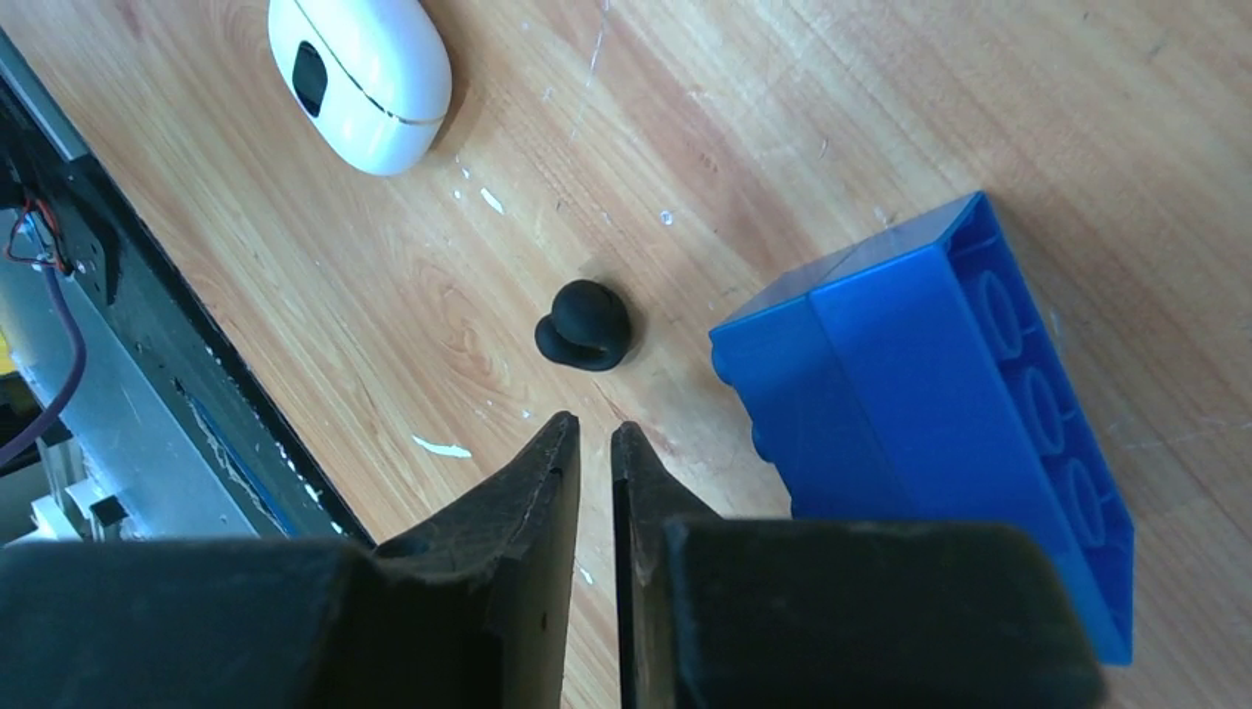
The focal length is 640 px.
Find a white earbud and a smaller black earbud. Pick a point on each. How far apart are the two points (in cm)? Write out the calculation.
White earbud: at (359, 81), depth ≈ 14.4 cm
Smaller black earbud: at (586, 327), depth ≈ 14.8 cm
Difference across the image ≈ 7.6 cm
Depth difference = 14.8 - 14.4 = 0.4 cm
Distance = √(difference across the image² + depth difference²) = √(7.6² + 0.4²) = 7.6 cm
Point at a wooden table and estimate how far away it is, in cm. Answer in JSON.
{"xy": [738, 118], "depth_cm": 11.9}
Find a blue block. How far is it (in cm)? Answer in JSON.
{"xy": [916, 399], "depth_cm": 8.8}
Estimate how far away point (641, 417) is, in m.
0.17
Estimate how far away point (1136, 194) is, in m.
0.09
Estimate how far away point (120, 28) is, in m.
0.26
